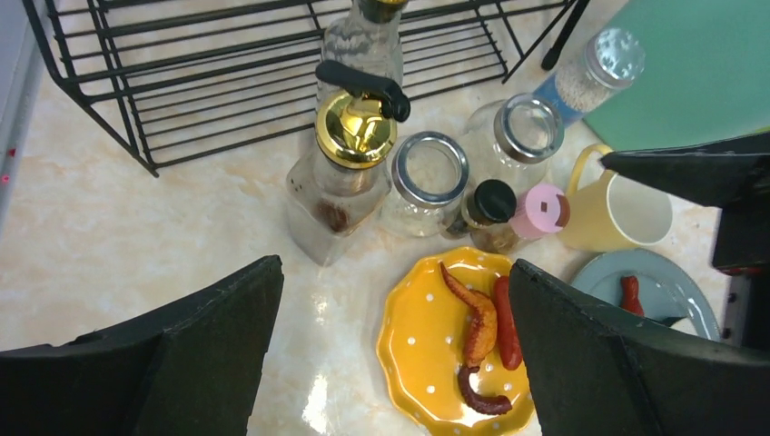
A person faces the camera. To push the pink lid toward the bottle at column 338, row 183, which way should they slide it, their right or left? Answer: right
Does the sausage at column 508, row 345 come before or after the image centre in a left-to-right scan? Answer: after
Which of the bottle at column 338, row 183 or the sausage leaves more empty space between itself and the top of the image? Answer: the sausage
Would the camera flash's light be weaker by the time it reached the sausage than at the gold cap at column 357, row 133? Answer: yes
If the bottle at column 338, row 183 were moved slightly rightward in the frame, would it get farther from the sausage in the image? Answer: no
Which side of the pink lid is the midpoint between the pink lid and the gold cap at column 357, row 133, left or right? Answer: left
